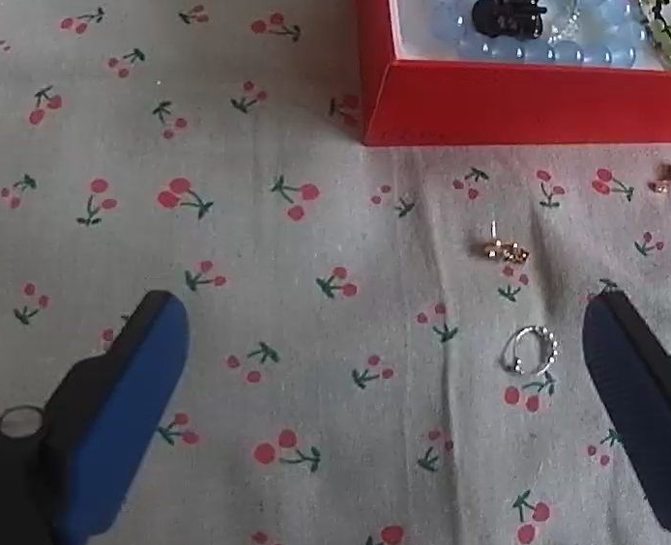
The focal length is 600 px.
Q1. Along the viewing direction, how far away is the spot at pixel 101,122?
A1. around 8 in

Q2. Give me the range from the camera to the spot at pixel 233,183.
A2. around 7 in

Q3. What distance separates the spot at pixel 477,344 from the camera?
A3. around 7 in

Q4. Please tell me the depth of the spot at pixel 545,439 as seen from the camera.
A4. around 7 in

Q5. Kindly provide the distance between the spot at pixel 477,344 and the spot at pixel 569,440.
A5. around 2 in

